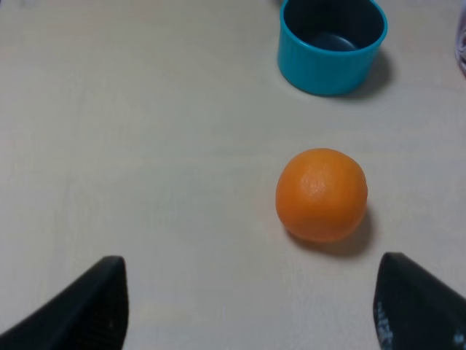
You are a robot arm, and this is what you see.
Question: Give your best guess for how wide the ball located at x=320, y=194 is. Measure in inches. A rough figure will do.
Answer: Maybe 3 inches.

Question: Which one is closer up, the teal pot located at x=333, y=44 or the ball located at x=320, y=194?
Answer: The ball.

Question: Q: distance between the ball located at x=320, y=194 and the teal pot located at x=333, y=44? Measure in inches. A rough figure will do.
Answer: My estimate is 9 inches.

